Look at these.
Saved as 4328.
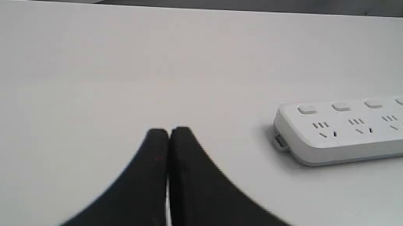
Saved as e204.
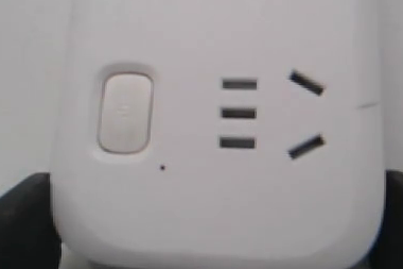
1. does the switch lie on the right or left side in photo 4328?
Right
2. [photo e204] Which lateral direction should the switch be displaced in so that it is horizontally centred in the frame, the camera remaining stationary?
Right
